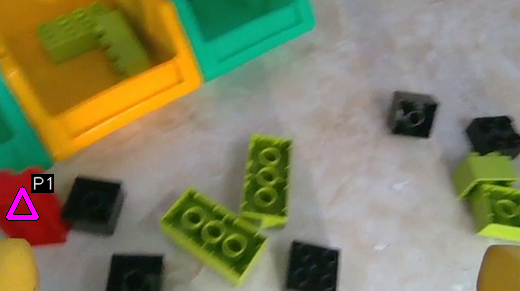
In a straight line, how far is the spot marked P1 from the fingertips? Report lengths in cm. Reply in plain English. The straight-line distance between the gripper tips and the spot marked P1 is 19.8 centimeters.
